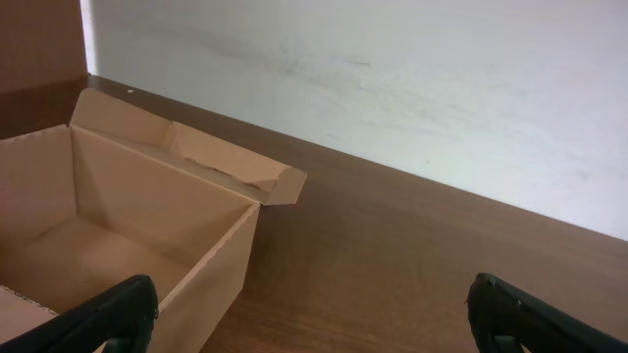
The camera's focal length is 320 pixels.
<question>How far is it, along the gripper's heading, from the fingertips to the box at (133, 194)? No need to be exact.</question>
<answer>7 in</answer>
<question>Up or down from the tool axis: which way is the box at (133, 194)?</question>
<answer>down</answer>
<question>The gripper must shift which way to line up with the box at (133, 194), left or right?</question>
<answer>left</answer>
